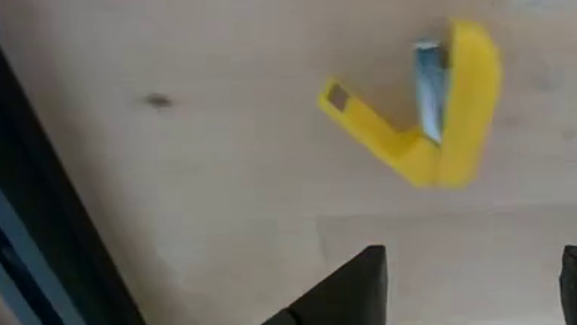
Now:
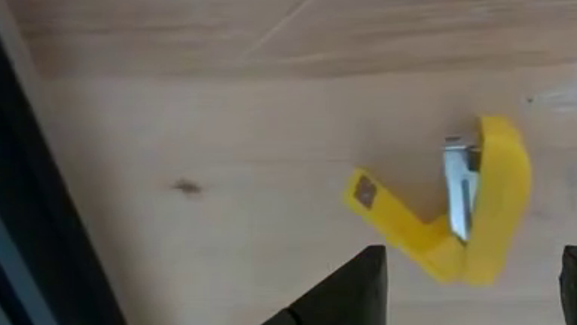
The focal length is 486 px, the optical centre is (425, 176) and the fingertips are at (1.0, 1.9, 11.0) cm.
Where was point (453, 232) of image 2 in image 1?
[426, 135]
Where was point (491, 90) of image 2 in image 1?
out of view
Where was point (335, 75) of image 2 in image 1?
out of view
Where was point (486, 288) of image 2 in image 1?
[461, 190]
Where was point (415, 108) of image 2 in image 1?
[384, 10]
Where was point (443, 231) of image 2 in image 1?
[415, 135]
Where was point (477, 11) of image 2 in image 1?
out of view
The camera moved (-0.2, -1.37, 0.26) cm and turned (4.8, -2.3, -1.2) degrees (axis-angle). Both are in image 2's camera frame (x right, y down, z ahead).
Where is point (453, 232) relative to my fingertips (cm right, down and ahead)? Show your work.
Same point in image 1: (426, 135)
Lens distortion: small
With the camera's turn undone = (426, 135) rotated by (-4.8, 2.3, 1.2) degrees = (446, 176)
Disparity in y = 176 - 232 = -56 px
Pixels from centre = 176 - 176 = 0 px
Depth = (focal length · move down - pixels from centre · move ahead) / disparity = (486 · (-1.37) - 0 · 0.26) / (-56) = (-665.82 - 0) / (-56) = -665.82 / (-56) = 11.9 cm
Right of the camera = (x - centre x) · depth / focal length = (453 - 425) · 11.9 / 486 = 0.7 cm
Down from the camera = (y - centre y) · depth / focal length = (232 - 176) · 11.9 / 486 = 1.4 cm
Offset = (right, down, depth) - fingertips = (0.7, 1.4, 11.9) - (1.0, 1.9, 11.0) = (-0.3, -0.5, 0.9) cm
Is that point where the fingertips would close? maybe
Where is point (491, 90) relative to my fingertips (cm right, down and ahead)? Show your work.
Same point in image 1: out of view, so can't triangulate
Depth ≈ 11.5 cm
Right of the camera = (x - centre x) · depth / focal length = (491 - 425) · 11.5 / 486 = 1.6 cm
Down from the camera = (y - centre y) · depth / focal length = (90 - 176) · 11.5 / 486 = -2.0 cm
Offset = (right, down, depth) - fingertips = (1.6, -2.0, 11.5) - (1.0, 1.9, 11.0) = (0.6, -3.9, 0.5) cm
Is that point where the fingertips would close? no
